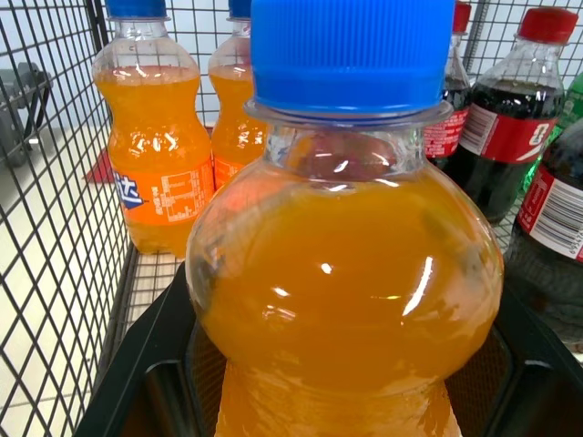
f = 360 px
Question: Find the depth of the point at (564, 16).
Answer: approx. 22.4 centimeters

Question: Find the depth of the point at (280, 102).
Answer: approx. 5.8 centimeters

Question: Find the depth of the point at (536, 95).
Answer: approx. 24.4 centimeters

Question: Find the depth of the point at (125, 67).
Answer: approx. 20.8 centimeters

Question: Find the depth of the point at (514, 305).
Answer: approx. 6.9 centimeters

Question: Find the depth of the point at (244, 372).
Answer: approx. 6.9 centimeters

